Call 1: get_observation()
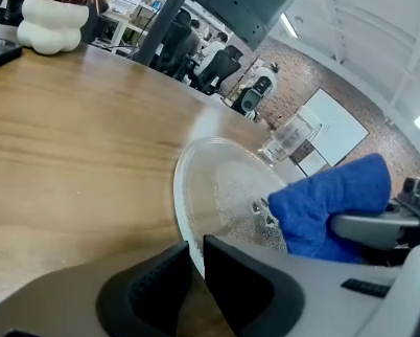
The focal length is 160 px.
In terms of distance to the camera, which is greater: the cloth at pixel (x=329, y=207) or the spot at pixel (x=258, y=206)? the spot at pixel (x=258, y=206)
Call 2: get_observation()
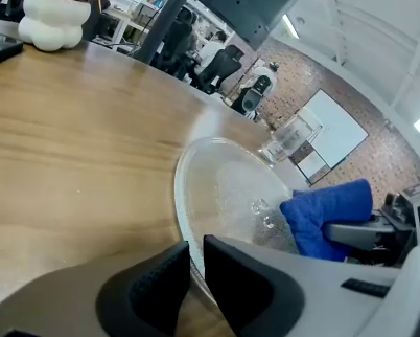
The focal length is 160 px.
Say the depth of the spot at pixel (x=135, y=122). 164 mm
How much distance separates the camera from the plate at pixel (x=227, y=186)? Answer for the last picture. 191 mm
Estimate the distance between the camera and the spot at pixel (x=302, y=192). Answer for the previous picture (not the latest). 142 mm
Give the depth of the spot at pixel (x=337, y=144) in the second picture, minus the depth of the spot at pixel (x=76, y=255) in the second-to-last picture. 2327 mm
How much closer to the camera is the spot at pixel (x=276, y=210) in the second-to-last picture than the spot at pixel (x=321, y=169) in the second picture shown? 2802 mm
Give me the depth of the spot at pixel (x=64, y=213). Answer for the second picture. 69 mm
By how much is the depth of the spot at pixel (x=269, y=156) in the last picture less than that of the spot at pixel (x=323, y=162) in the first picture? 2514 mm
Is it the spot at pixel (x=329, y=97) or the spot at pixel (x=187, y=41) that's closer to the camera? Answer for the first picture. the spot at pixel (x=187, y=41)
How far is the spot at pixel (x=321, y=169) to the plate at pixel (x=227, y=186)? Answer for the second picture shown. 3588 mm
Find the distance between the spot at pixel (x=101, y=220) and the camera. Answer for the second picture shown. 84 mm
